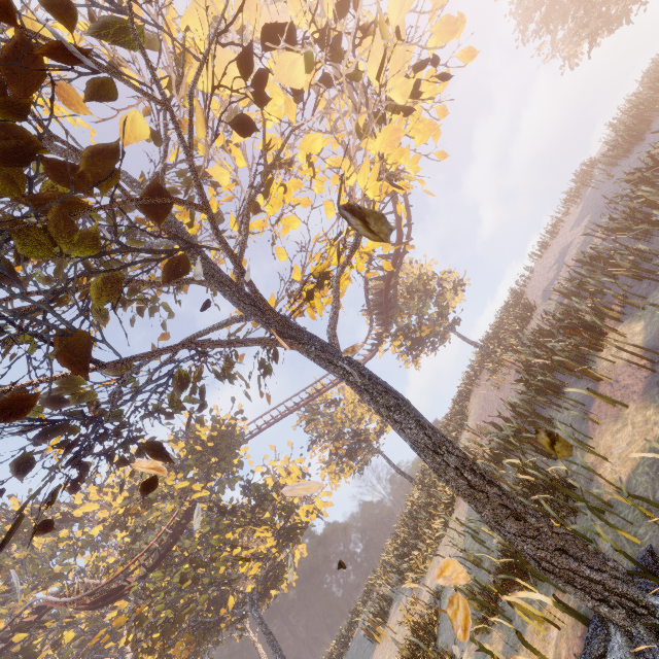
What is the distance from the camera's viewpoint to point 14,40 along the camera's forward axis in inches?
76.7

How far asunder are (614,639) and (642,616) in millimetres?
420

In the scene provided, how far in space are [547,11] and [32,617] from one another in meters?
58.3

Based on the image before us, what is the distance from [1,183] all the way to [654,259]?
13.1 meters

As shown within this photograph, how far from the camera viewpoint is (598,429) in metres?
7.35

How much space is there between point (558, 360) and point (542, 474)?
14.9ft

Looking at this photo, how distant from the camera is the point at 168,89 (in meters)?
6.45

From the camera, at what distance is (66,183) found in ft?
8.55

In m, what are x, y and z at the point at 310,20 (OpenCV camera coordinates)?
(-0.29, -4.68, 4.99)

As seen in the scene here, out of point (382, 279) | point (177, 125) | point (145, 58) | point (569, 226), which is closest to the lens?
point (145, 58)

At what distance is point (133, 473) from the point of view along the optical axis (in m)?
8.57

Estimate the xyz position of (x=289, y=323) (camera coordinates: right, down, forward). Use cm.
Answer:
(-58, -8, 485)

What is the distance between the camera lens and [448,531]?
51.6ft

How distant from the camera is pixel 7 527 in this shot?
37.0 m

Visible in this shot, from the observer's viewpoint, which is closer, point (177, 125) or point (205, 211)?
point (177, 125)

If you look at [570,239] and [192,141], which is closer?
[192,141]

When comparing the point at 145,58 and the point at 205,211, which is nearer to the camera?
the point at 145,58

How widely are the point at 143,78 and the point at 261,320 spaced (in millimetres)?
4005

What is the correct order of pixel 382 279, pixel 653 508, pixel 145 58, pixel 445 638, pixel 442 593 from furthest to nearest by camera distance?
pixel 382 279 → pixel 442 593 → pixel 445 638 → pixel 653 508 → pixel 145 58

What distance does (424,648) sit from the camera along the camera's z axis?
30.6 ft

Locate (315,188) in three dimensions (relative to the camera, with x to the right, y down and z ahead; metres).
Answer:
(-0.39, -3.94, 9.23)

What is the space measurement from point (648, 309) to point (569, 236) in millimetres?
20973

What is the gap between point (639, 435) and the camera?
5.91 m
